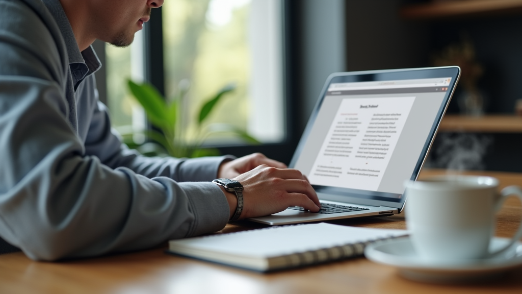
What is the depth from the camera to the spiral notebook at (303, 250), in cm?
67.7
